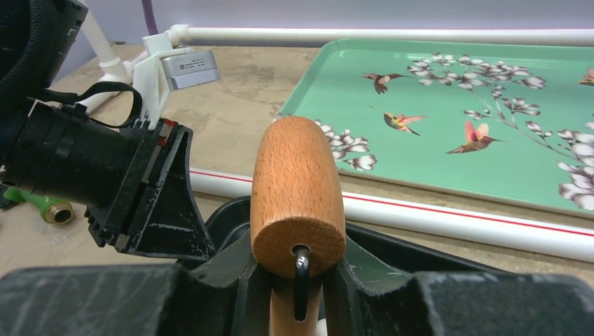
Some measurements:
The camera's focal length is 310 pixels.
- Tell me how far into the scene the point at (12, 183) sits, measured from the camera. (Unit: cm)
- About 17.9 cm from the camera.
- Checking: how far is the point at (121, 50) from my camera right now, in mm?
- Somewhere near 671 mm.
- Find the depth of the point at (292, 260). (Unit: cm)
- The point at (292, 260) sits about 9.0 cm away.
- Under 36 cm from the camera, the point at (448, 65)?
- no
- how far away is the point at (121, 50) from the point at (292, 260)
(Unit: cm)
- About 76.5 cm.
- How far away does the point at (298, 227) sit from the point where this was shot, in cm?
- Roughly 8.4 cm from the viewpoint.
